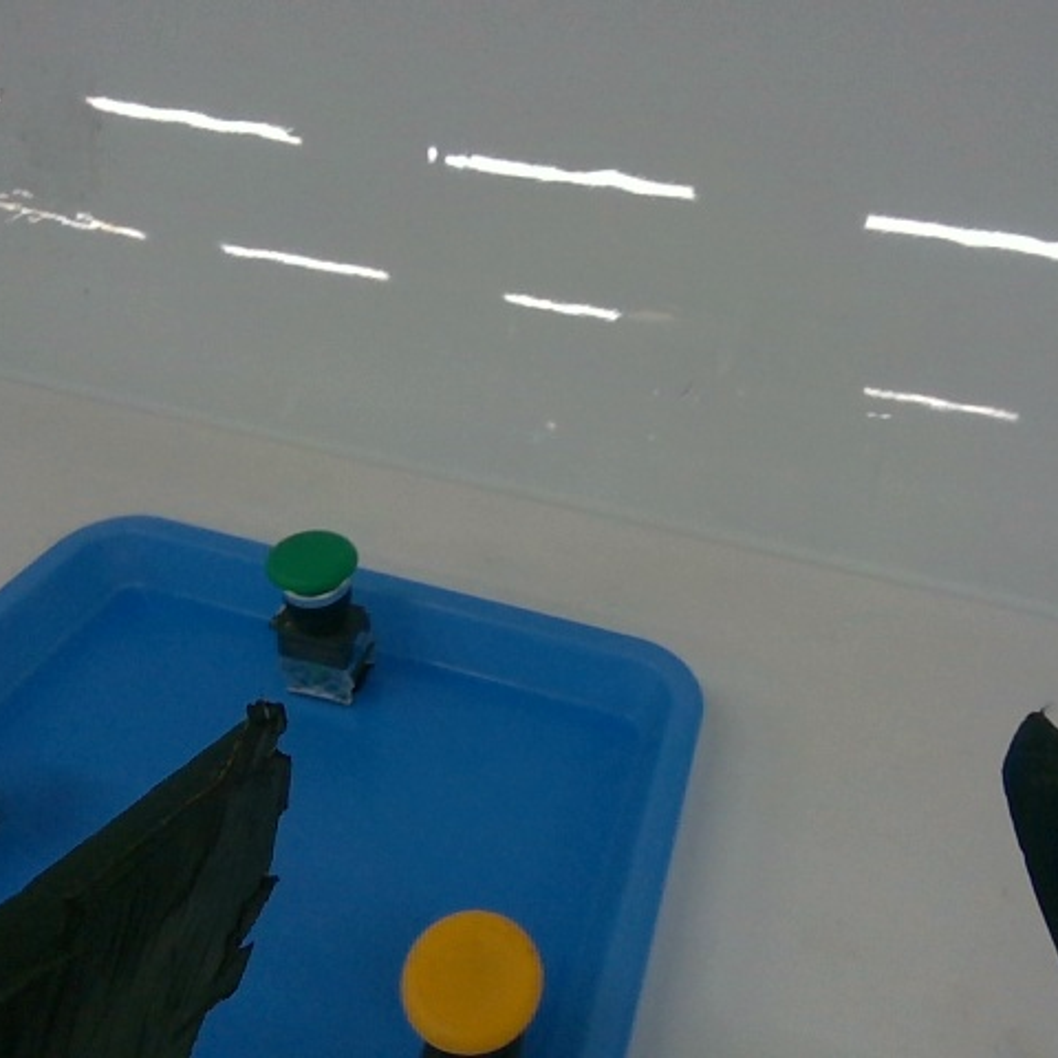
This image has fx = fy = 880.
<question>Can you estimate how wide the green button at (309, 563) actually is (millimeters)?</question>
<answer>36 millimeters.</answer>
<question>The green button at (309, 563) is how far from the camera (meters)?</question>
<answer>0.366 meters.</answer>
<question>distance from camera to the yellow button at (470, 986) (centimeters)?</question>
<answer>23.9 centimeters.</answer>
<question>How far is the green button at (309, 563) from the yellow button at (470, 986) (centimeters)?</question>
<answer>18.8 centimeters.</answer>
